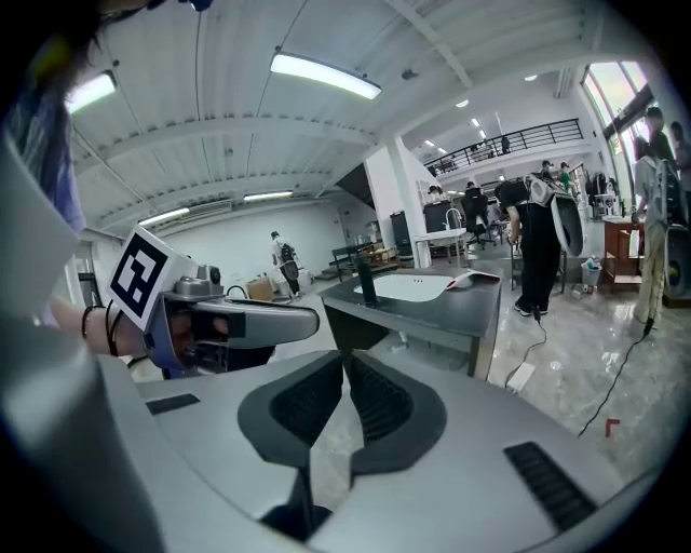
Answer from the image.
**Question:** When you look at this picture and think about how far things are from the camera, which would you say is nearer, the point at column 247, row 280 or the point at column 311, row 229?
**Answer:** the point at column 247, row 280

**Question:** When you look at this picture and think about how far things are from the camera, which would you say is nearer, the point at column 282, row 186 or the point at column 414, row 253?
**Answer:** the point at column 414, row 253

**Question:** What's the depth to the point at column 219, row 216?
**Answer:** 11.4 ft

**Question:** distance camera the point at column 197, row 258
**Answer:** 11.1 ft

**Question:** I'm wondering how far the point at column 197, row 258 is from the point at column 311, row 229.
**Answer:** 11.1 ft

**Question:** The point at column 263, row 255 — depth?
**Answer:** 14.2 ft

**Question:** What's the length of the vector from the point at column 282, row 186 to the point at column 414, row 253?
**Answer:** 11.7 ft

